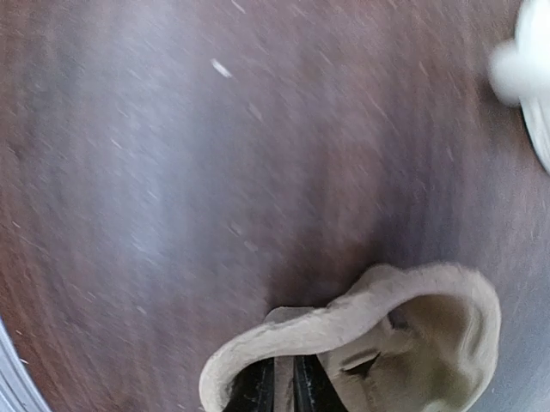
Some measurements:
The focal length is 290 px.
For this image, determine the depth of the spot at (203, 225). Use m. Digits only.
0.106

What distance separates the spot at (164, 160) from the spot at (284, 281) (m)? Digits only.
0.065

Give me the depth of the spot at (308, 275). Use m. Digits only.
0.113

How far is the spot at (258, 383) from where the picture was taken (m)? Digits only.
0.068

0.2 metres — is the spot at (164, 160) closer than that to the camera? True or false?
True.

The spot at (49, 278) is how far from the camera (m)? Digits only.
0.111

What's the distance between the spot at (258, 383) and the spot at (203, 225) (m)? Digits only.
0.060

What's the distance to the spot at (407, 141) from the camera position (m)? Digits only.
0.100

